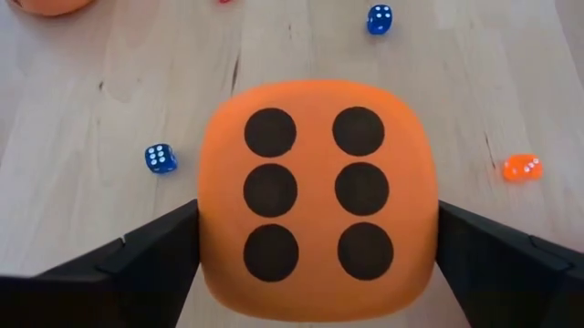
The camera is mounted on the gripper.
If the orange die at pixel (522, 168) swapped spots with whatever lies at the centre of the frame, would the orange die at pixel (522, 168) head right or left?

left

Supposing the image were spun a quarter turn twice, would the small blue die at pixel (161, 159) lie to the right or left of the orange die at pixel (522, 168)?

right

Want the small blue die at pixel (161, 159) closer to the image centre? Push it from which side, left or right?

left

